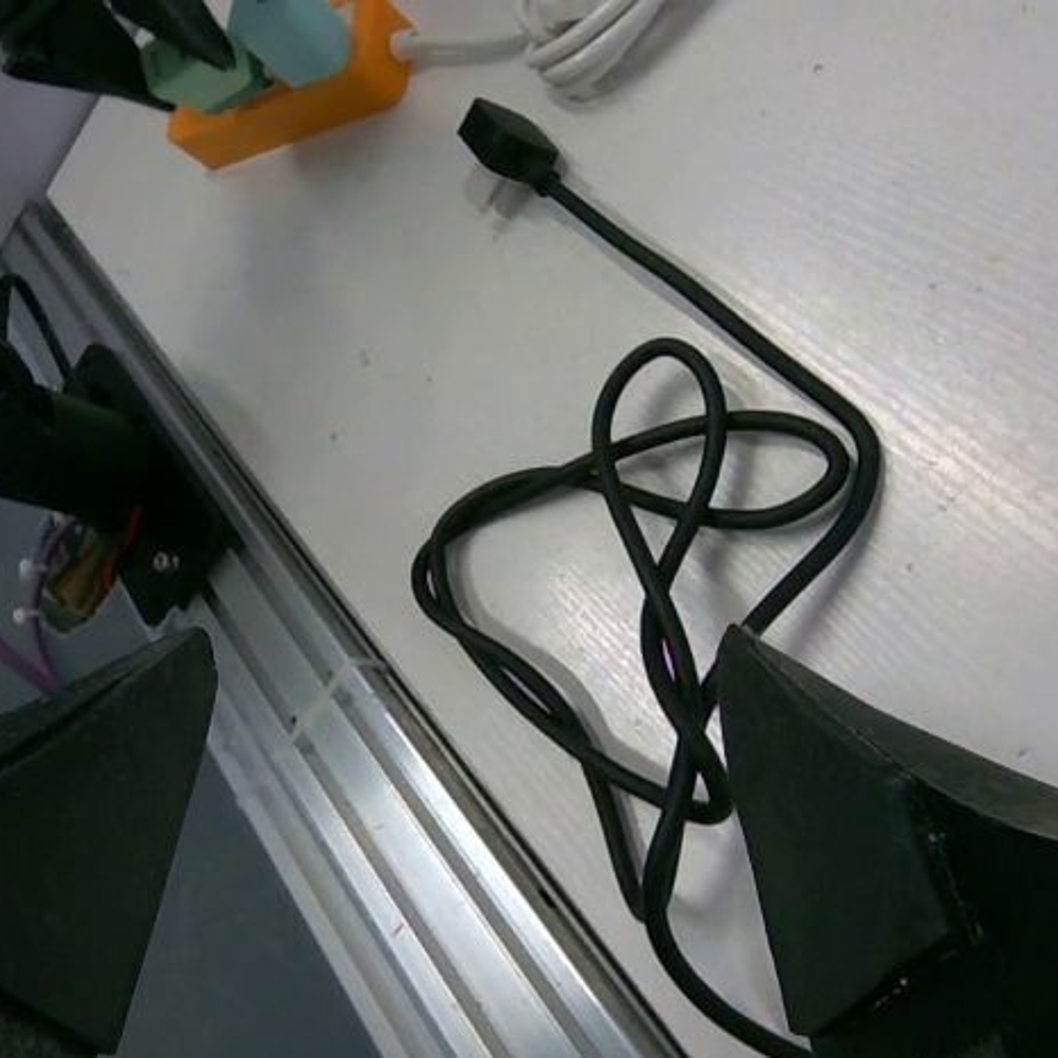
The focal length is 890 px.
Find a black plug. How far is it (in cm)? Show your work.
Location: (511, 148)
Edge pixels: (464, 122), (558, 169)
Size in pixels = √((558 - 464)² + (169 - 122)²) = 105 px
Real size ≈ 4.4 cm
Distance = focal length · real size / size in pixels = 890 · 4.4 / 105 = 37.3 cm
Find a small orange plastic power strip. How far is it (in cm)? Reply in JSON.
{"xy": [289, 114], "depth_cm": 47.3}
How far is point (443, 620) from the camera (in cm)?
33.9
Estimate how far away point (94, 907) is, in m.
0.106
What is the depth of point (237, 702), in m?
0.423
